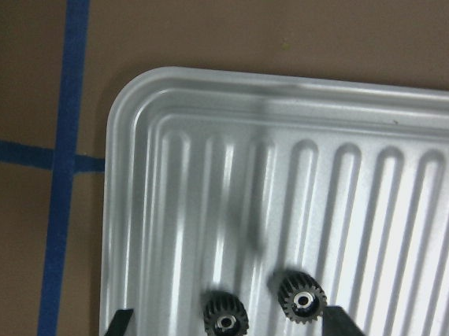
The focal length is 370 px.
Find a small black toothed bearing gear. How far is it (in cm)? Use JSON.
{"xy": [225, 316], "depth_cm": 17.8}
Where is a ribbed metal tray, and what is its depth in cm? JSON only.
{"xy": [244, 176], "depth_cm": 17.3}
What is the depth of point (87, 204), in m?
0.176
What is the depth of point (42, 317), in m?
0.188
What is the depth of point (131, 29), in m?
0.162
